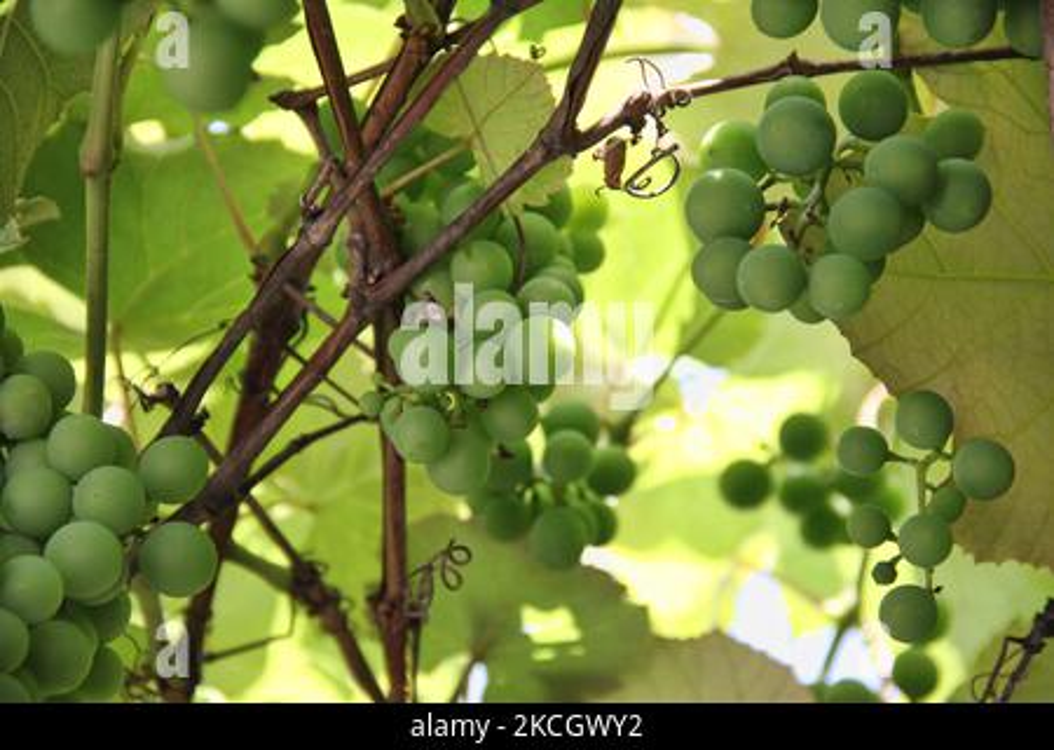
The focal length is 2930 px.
* **the grape cluster at column 827, row 195 physical width:** 6.2 centimeters
* **closest between the grape leaf at column 710, row 676 and the grape cluster at column 827, row 195:** the grape cluster
